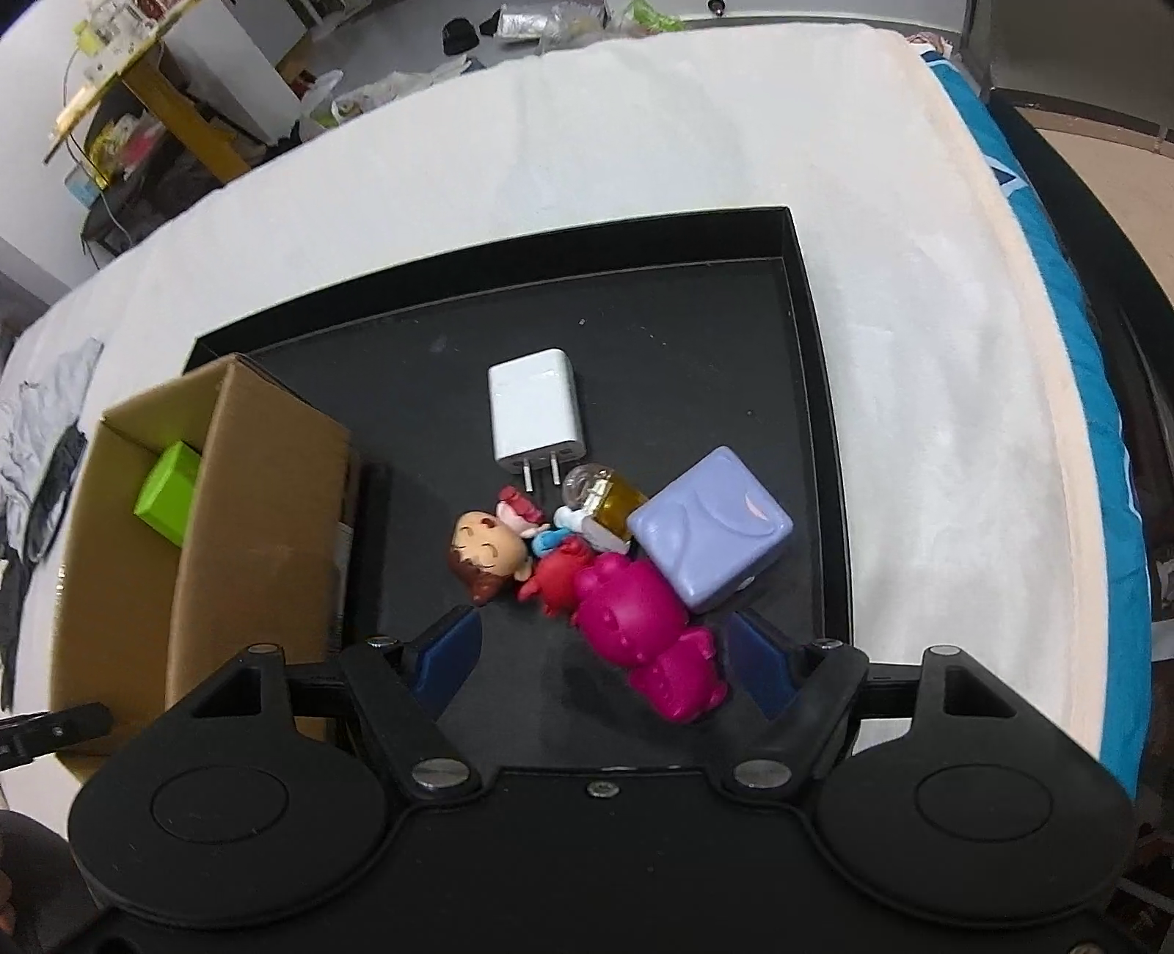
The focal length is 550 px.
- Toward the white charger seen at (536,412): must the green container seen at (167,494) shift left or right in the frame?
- Right
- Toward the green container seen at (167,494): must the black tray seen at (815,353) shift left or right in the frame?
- Left
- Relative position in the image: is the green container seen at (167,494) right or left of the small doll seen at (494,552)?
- Left
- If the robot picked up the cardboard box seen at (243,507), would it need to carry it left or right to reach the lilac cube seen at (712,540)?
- Right
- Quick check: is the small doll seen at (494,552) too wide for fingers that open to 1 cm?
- Yes
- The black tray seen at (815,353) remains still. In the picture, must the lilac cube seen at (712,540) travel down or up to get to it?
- Up
